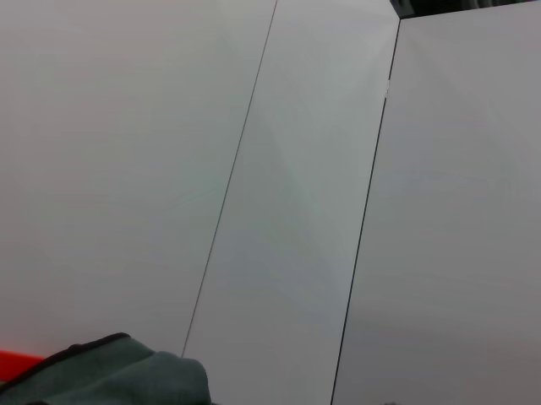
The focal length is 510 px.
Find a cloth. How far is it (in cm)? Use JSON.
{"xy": [153, 379], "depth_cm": 39.2}
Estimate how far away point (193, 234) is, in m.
0.638
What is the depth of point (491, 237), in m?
0.878
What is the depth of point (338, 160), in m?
0.926
